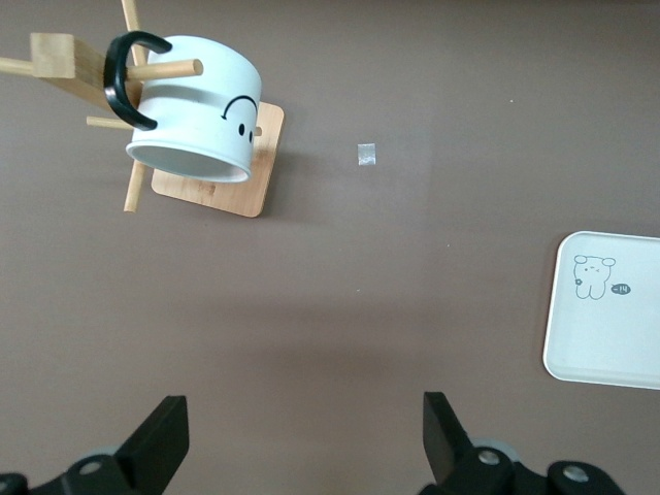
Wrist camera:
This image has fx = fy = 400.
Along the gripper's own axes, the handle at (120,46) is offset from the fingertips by 4.7 in to the left, 7.1 in up and 3.6 in forward.
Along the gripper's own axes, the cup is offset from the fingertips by 3.3 in to the left, 5.4 in up and 4.4 in forward.
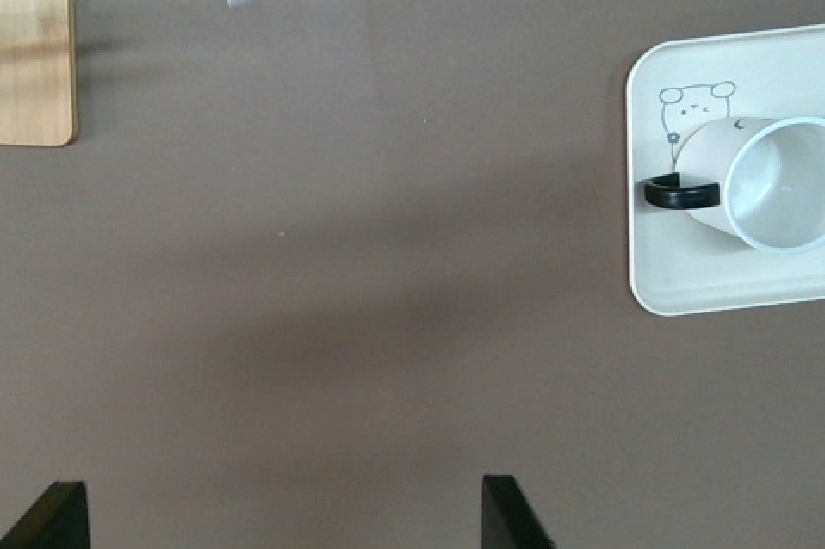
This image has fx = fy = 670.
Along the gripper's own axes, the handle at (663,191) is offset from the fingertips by 9.7 in to the right, 2.8 in up and 12.4 in forward.
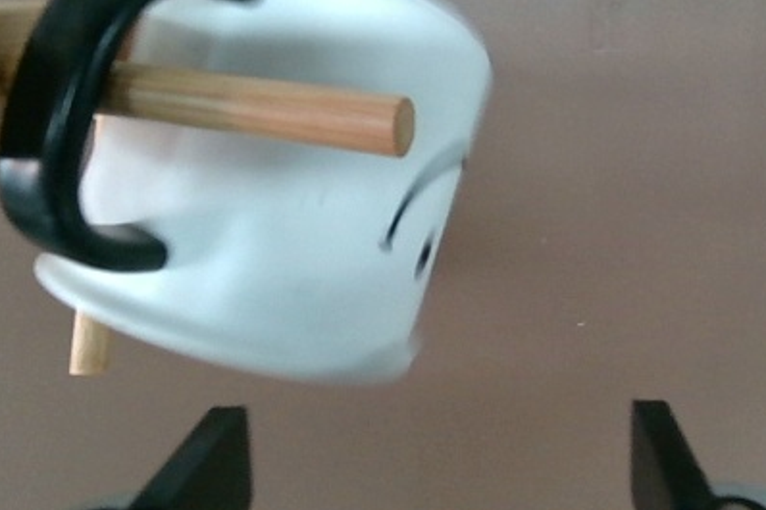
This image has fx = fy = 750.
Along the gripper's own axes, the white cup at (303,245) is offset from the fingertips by 1.0 in to the left, 1.8 in up and 0.6 in back.
